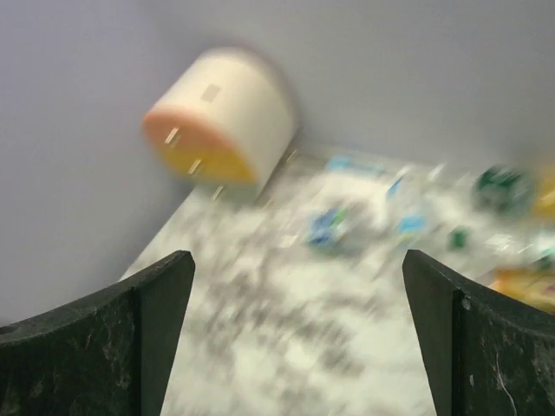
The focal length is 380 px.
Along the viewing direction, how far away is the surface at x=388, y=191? about 60.2 centimeters
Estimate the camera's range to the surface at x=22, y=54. about 65.2 centimeters
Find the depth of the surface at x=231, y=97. about 63.7 centimeters
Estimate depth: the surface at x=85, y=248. about 79.5 centimeters
